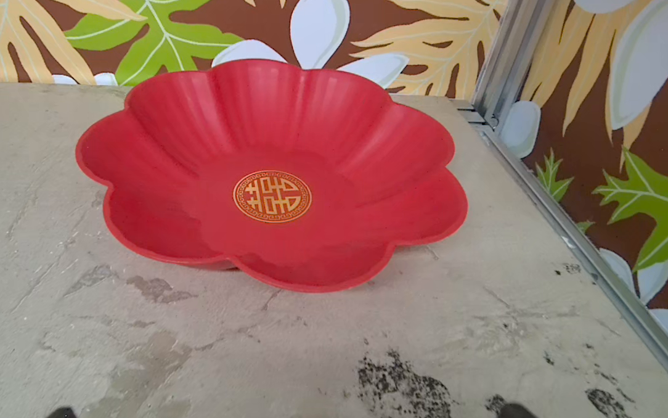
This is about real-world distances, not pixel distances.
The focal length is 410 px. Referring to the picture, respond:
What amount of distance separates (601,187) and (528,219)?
0.109 metres

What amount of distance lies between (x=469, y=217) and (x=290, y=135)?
163mm

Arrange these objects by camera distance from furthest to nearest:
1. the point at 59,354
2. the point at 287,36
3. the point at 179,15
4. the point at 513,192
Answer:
the point at 287,36 > the point at 179,15 > the point at 513,192 > the point at 59,354

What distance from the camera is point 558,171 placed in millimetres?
456

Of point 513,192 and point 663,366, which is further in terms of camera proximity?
point 513,192

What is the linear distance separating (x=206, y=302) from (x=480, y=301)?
0.169m

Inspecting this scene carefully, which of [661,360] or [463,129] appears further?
[463,129]

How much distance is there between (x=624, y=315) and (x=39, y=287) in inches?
14.06

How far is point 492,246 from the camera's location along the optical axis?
317 mm

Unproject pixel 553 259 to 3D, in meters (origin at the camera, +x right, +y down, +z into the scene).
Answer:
(0.152, 0.032, 0.315)

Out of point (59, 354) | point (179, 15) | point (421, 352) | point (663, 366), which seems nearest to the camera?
point (59, 354)

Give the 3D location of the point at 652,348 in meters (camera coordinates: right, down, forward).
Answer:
(0.185, 0.076, 0.273)

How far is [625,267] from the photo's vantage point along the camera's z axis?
383mm

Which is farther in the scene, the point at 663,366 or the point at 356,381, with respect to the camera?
the point at 663,366

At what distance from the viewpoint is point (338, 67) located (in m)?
0.490

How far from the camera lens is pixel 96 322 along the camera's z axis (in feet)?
0.709

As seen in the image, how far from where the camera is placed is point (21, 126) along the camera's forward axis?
337mm

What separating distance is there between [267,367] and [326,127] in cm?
21.6

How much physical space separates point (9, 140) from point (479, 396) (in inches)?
15.27

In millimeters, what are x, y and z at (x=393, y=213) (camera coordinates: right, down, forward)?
(40, 2, 298)

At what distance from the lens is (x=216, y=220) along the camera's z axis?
0.290m

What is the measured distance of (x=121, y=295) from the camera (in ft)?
0.762

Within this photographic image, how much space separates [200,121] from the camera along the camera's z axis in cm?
34.3
